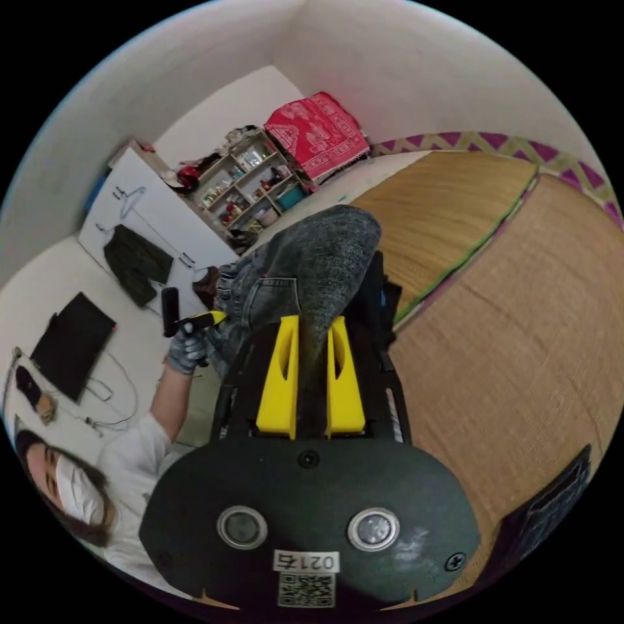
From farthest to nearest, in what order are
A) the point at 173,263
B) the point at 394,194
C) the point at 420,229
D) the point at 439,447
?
the point at 173,263
the point at 394,194
the point at 420,229
the point at 439,447

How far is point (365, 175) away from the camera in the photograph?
121.9 centimetres

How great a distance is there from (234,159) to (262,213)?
0.759 meters

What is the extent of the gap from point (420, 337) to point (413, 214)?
52.5 centimetres

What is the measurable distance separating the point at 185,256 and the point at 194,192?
0.802 meters

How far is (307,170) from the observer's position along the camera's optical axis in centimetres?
156.6

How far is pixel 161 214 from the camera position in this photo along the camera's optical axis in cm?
121.2

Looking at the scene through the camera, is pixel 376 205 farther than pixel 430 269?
Yes

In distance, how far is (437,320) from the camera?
0.347 meters

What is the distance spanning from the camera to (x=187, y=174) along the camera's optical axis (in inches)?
49.82

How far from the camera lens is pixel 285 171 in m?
1.739

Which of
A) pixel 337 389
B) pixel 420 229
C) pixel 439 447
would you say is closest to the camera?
pixel 337 389

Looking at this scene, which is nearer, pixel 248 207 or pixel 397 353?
pixel 397 353

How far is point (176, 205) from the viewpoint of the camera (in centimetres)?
122.6

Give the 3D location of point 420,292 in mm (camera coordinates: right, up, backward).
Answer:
(269, 60, -406)

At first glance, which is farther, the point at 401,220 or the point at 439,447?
the point at 401,220

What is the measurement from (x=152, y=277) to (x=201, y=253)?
63.3 centimetres

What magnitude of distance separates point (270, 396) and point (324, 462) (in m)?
0.034

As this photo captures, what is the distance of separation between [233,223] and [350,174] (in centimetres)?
144.8

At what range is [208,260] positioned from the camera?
1675 mm

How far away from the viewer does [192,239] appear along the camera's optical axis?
148.7 centimetres

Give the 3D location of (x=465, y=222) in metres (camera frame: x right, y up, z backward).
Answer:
(0.494, 0.305, -0.421)

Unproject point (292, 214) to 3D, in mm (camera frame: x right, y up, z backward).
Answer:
(-202, 1053, -1699)
